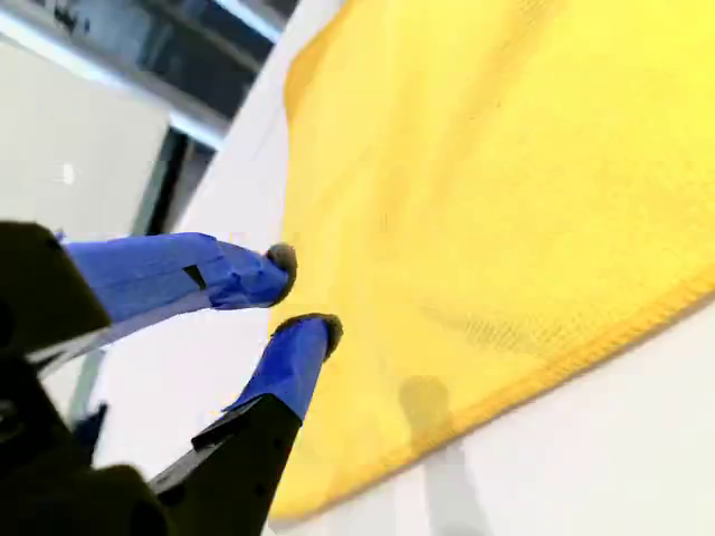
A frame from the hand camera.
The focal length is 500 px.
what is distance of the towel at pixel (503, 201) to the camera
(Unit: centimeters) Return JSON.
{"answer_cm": 18.2}
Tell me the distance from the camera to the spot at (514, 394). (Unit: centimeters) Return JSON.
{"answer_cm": 15.6}
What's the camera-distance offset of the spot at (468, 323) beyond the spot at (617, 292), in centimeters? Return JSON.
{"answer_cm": 3.3}
